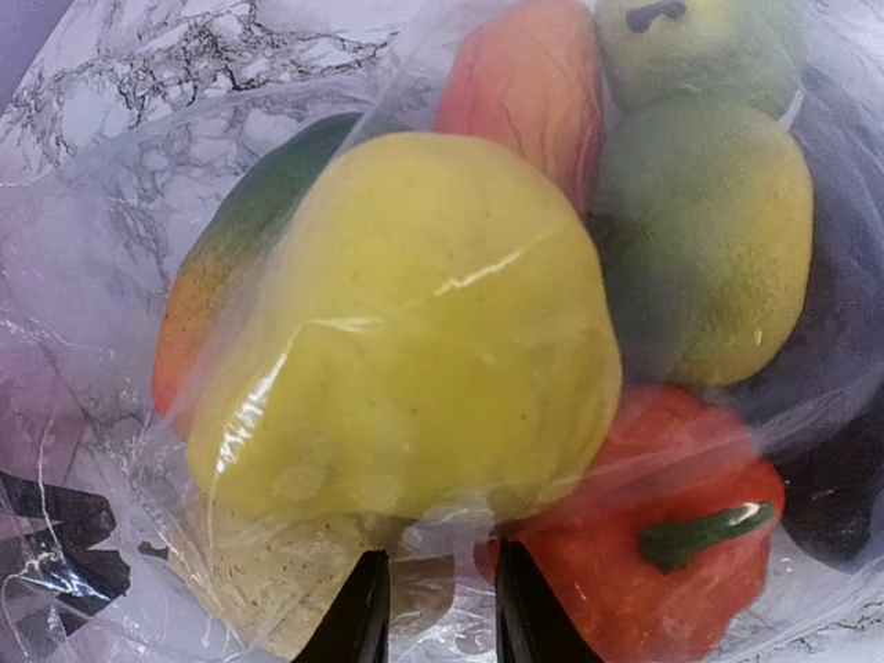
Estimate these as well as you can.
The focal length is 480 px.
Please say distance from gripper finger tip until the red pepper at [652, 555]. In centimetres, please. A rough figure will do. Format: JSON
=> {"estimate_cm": 5}
